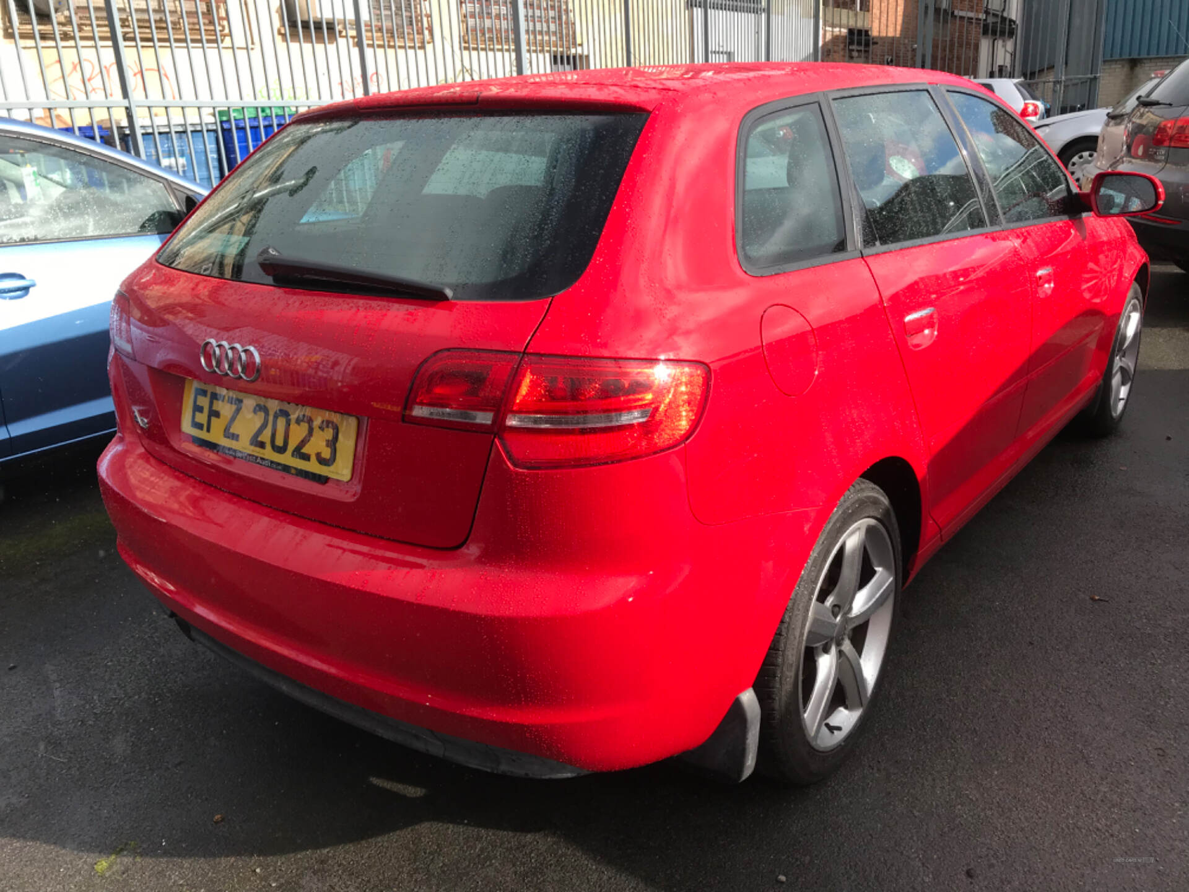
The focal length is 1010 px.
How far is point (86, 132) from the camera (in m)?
7.078
